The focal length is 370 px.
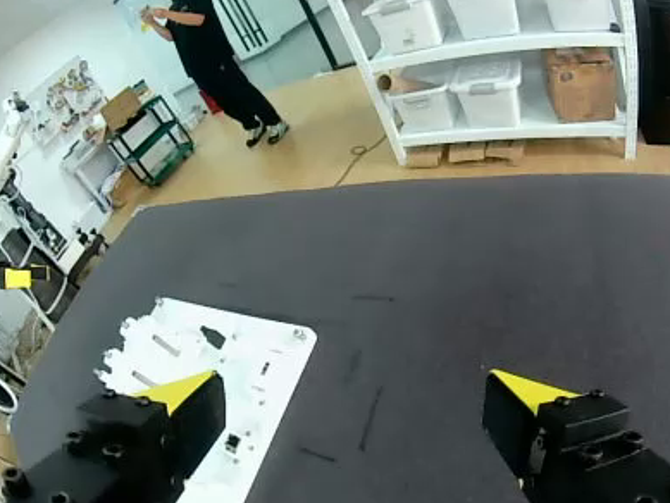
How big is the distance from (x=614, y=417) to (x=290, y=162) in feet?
7.254

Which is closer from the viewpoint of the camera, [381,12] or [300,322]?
[300,322]

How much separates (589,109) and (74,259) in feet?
10.923

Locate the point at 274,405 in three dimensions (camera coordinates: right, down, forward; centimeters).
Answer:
(-5.8, 14.3, 31.6)

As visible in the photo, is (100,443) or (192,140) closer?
(100,443)

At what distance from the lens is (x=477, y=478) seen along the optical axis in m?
0.209

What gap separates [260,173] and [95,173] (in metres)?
2.440

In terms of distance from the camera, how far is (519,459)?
0.076 meters

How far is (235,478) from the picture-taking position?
28.1 cm

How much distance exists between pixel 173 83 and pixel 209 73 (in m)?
2.185

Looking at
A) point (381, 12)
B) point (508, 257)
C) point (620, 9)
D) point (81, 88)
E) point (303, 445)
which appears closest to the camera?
point (303, 445)

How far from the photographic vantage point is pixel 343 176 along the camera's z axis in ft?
5.952

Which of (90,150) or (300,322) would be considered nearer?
(300,322)

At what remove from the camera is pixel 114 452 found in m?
0.055

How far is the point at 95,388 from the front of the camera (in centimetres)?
47.2

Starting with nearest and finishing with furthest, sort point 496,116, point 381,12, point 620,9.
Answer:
1. point 620,9
2. point 381,12
3. point 496,116

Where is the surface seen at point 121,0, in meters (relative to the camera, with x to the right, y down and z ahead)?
(-2.526, -2.819, 2.882)

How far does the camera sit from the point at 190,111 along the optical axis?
3.888 meters

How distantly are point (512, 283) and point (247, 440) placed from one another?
28.6 cm

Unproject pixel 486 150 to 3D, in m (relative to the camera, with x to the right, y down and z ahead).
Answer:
(0.639, -0.434, 1.421)

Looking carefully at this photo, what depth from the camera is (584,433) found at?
0.059m

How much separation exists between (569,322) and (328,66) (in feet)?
10.990

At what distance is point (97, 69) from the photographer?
3.032 metres
